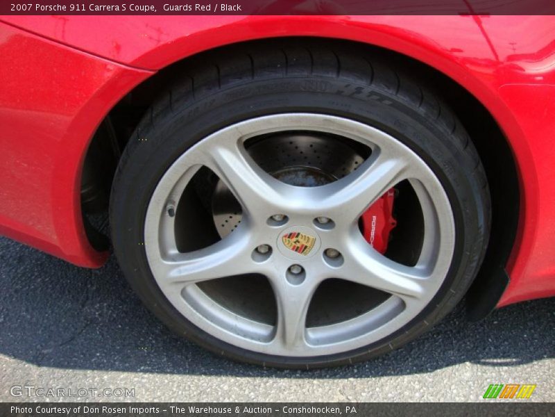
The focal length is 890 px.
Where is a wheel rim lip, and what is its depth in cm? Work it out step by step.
Location: (267, 332)
Endpoints: (144, 230), (446, 274)
Size in the image = √((446 − 144)² + (274 − 230)²) = 305 px
Real size ≈ 54.4 cm
Depth = focal length × real size ÷ size in the image = 890 × 54.4 ÷ 305 = 158.7 cm
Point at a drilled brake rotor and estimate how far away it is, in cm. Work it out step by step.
Location: (290, 168)
Endpoints: (212, 204), (365, 147)
Size in the image = √((365 − 212)² + (204 − 147)²) = 163 px
Real size ≈ 29.4 cm
Depth = focal length × real size ÷ size in the image = 890 × 29.4 ÷ 163 = 160.5 cm
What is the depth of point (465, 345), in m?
1.709
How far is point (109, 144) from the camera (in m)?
1.587
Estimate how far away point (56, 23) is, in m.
1.337
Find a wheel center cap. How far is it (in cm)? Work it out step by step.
Location: (298, 242)
Endpoints: (276, 242), (319, 242)
Size in the image = 319 − 276 = 43 px
Real size ≈ 7.3 cm
Depth = focal length × real size ÷ size in the image = 890 × 7.3 ÷ 43 = 151.1 cm
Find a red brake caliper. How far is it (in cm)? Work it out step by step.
Location: (379, 222)
Endpoints: (374, 248), (390, 188)
Size in the image = √((390 − 374)² + (248 − 188)²) = 62 px
Real size ≈ 11.1 cm
Depth = focal length × real size ÷ size in the image = 890 × 11.1 ÷ 62 = 159.3 cm
